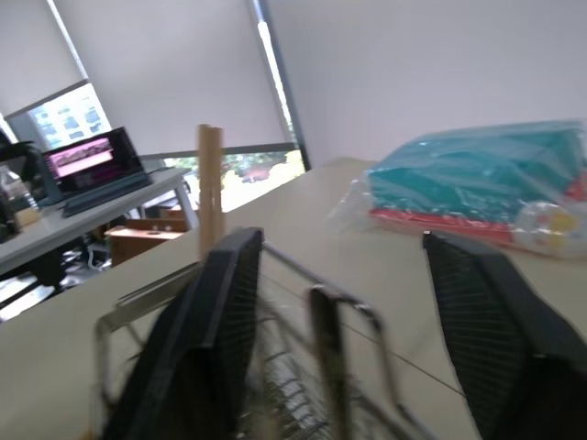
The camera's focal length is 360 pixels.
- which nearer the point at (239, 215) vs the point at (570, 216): the point at (570, 216)
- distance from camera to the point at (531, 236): 15 in
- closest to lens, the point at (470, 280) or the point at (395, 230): the point at (470, 280)
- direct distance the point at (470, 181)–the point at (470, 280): 16 in
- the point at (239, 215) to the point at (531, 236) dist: 21 in
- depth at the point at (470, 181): 17 in
